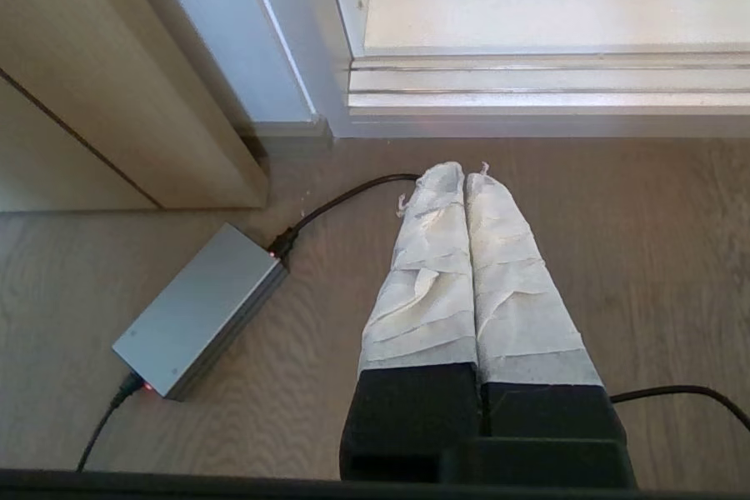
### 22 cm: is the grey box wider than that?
no

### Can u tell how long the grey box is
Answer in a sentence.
The real-world length of the grey box comes to approximately 20.6 cm.

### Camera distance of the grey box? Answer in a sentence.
The grey box is at a depth of 67.1 cm.

